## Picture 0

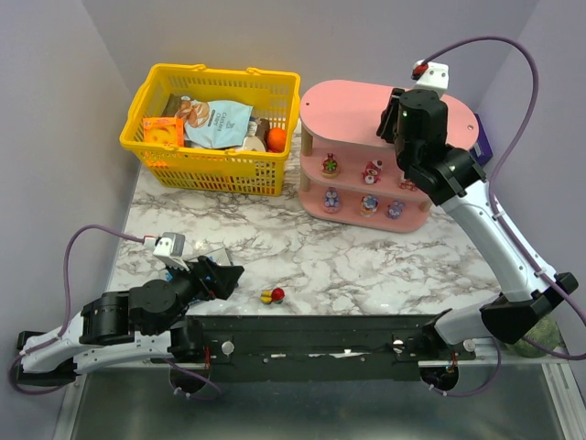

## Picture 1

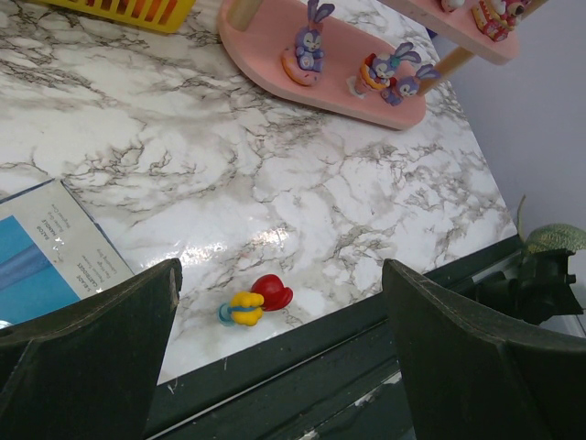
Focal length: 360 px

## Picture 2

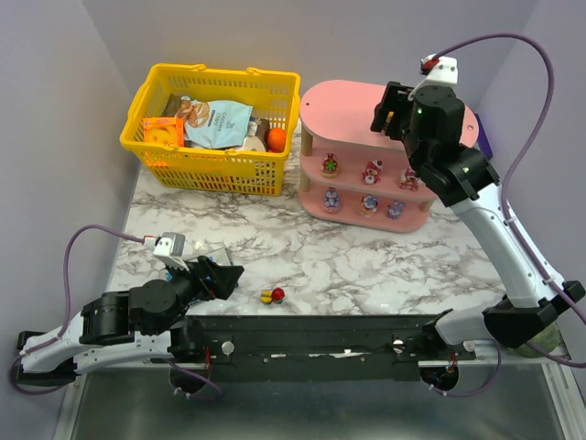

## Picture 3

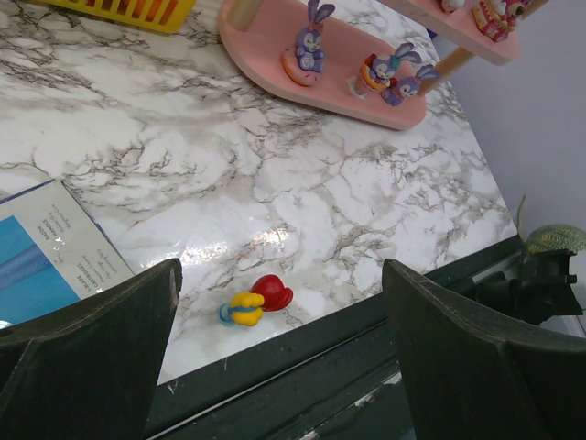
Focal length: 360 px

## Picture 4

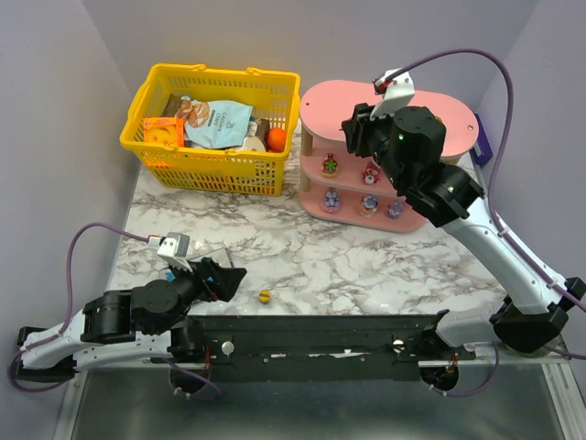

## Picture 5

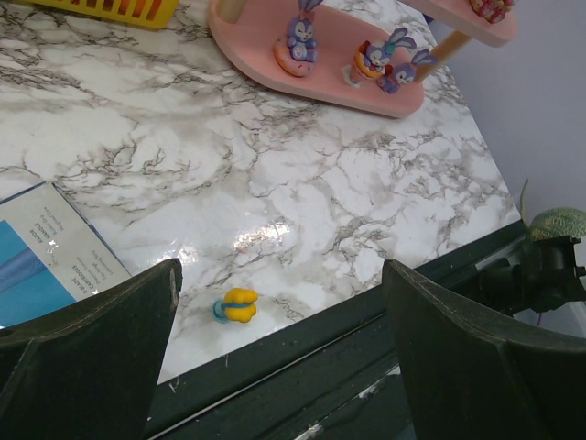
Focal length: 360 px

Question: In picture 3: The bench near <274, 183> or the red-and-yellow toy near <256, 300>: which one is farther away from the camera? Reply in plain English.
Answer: The bench is deeper.

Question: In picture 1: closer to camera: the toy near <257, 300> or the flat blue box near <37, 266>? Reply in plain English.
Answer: The flat blue box is closer to the camera.

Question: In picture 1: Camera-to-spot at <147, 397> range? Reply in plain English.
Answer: Looks like 11.7 cm.

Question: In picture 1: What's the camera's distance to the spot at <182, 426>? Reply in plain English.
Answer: That's 30.3 cm.

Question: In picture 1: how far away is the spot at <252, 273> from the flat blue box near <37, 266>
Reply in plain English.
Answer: Somewhere around 19.1 cm.

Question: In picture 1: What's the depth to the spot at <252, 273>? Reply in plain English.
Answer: I'd estimate 38.4 cm.

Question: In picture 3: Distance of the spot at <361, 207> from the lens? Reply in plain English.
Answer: The spot at <361, 207> sits about 51.1 cm away.

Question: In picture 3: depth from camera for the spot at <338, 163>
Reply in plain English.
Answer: 51.6 cm, roughly.

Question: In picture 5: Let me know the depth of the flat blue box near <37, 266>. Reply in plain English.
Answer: Roughly 26.0 cm.

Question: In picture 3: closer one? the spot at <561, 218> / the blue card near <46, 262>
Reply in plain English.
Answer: Pretty sure it's the blue card near <46, 262>.

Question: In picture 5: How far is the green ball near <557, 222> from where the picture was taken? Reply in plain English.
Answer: Approximately 64.5 cm.

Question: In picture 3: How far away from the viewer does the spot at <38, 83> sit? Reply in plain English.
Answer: Close to 32.8 cm.

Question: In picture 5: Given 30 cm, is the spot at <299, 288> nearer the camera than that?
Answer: no

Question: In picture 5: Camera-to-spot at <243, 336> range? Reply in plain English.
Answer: Approximately 35.4 cm.

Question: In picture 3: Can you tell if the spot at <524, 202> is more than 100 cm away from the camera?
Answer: no

